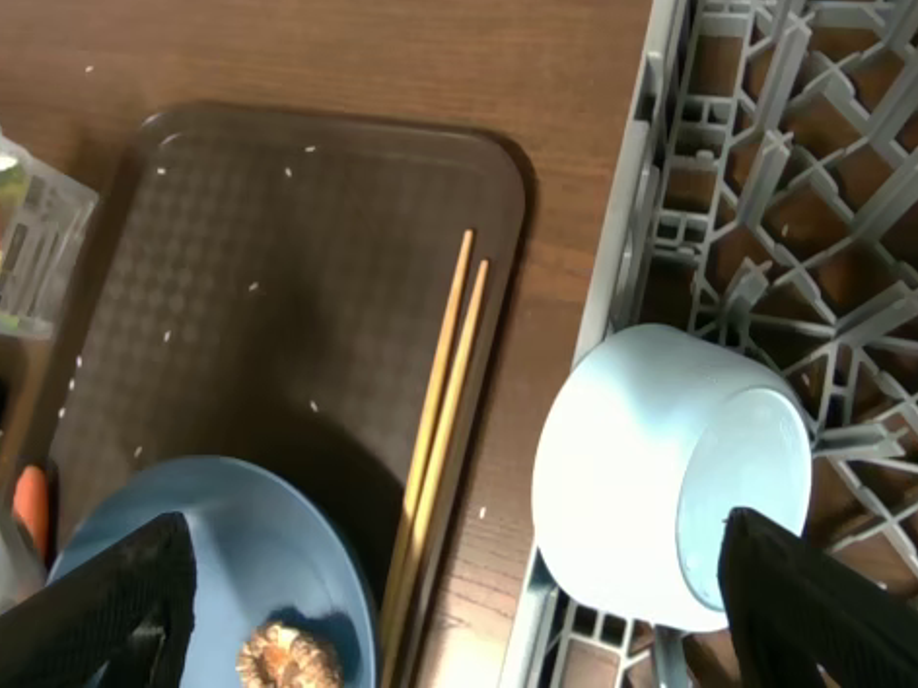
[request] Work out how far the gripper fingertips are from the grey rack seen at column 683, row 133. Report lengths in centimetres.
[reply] ~30.6 centimetres
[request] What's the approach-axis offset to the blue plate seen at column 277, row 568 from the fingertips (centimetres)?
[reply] ~19.7 centimetres
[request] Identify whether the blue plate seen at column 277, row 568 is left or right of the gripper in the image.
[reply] Left
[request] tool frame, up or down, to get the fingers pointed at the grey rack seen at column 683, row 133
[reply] Up
